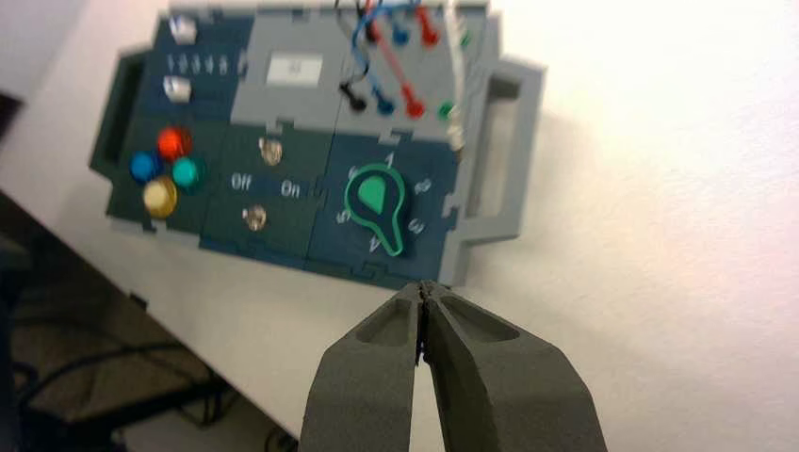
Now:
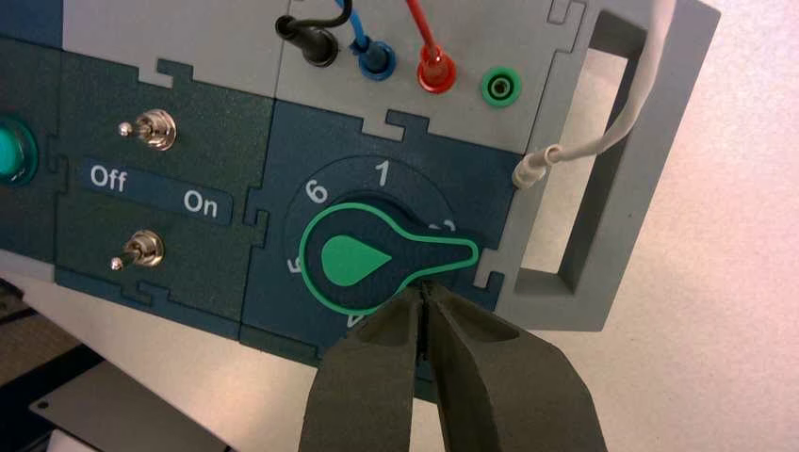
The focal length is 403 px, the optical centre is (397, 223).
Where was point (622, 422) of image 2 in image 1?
[589, 369]
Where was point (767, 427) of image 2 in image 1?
[700, 359]
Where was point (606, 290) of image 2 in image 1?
[517, 210]
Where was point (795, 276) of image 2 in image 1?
[682, 237]
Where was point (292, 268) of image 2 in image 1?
[339, 220]
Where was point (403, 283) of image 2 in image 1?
[399, 205]
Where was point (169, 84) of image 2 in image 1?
[280, 131]
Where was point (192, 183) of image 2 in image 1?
[287, 178]
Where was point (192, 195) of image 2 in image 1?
[286, 183]
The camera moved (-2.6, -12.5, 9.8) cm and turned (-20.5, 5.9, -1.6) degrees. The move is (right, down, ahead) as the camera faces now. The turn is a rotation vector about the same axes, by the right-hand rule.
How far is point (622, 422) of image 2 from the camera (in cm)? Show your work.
Same point in image 1: (589, 369)
Lens distortion: small
Corrected for the turn = (589, 369) rotated by (20.5, -5.9, 1.6) degrees = (529, 220)
Shift in y = 220 − 422 = -202 px
Pixels from centre = 220 − 223 = -3 px
Depth = (focal length × move down − pixels from centre × move ahead) ÷ shift = (403 × (-12.5) − (-3) × 9.8) ÷ (-202) = (-5037.5 − (-29.4)) ÷ (-202) = -5008.1 ÷ (-202) = 24.8 cm
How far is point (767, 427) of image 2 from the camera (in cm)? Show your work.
Same point in image 1: (700, 359)
Lens distortion: small
Corrected for the turn = (700, 359) rotated by (20.5, -5.9, 1.6) degrees = (624, 213)
Shift in y = 213 − 427 = -214 px
Pixels from centre = 213 − 223 = -10 px
Depth = (focal length × move down − pixels from centre × move ahead) ÷ shift = (403 × (-12.5) − (-10) × 9.8) ÷ (-214) = (-5037.5 − (-98)) ÷ (-214) = -4939.5 ÷ (-214) = 23.1 cm
